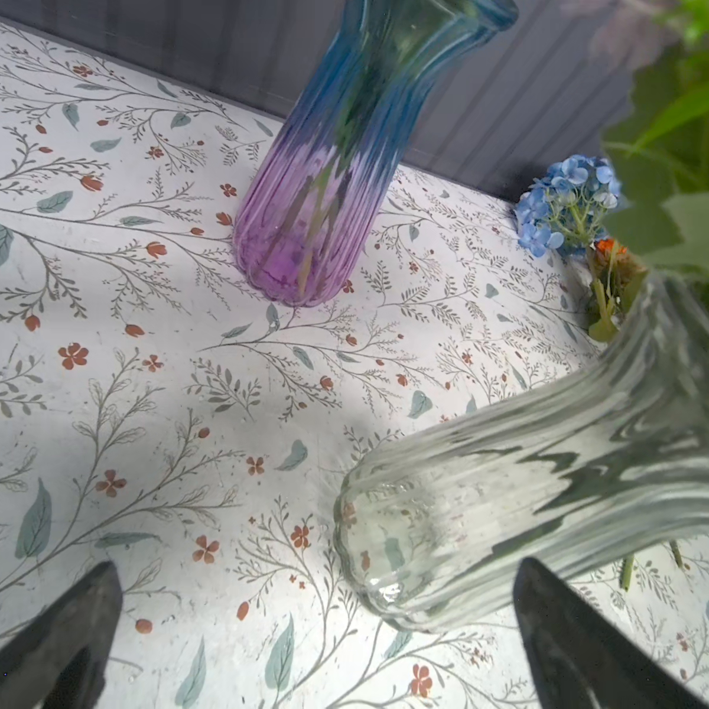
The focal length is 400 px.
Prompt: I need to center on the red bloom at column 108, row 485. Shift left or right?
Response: Left.

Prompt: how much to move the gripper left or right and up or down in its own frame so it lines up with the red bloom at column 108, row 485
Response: Left 11.2 cm; down 7.0 cm.

